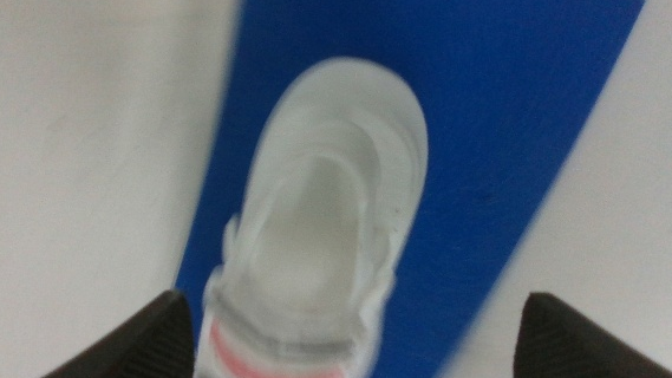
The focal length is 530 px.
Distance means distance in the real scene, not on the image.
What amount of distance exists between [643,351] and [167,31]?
0.175m

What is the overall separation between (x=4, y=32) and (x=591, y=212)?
19.2 centimetres

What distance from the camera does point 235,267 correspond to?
0.177m

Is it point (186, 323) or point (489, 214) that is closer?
point (186, 323)

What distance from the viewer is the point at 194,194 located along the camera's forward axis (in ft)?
0.580

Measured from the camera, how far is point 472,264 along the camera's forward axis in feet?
0.553

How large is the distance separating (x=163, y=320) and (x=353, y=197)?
0.078 meters

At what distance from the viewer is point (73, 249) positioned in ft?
0.616

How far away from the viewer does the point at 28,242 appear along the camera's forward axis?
189mm

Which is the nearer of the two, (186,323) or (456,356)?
(186,323)

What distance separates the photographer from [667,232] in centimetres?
15.8

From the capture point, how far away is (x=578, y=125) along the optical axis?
6.09 inches

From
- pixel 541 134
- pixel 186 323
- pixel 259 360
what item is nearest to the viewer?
pixel 186 323

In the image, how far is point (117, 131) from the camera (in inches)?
6.90

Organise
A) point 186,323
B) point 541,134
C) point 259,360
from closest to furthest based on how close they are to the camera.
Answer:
point 186,323, point 541,134, point 259,360

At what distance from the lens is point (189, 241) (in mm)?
181

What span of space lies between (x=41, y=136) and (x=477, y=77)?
14.3 cm

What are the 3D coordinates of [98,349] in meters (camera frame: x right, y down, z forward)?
(-0.040, 0.027, 0.089)

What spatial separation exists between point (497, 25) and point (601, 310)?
9.1cm

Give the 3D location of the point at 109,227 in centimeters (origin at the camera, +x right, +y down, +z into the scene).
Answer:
(-7.9, 1.3, 18.4)

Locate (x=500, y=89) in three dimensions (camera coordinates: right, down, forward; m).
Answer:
(0.047, -0.028, 0.155)

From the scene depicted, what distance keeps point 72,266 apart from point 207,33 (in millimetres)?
98
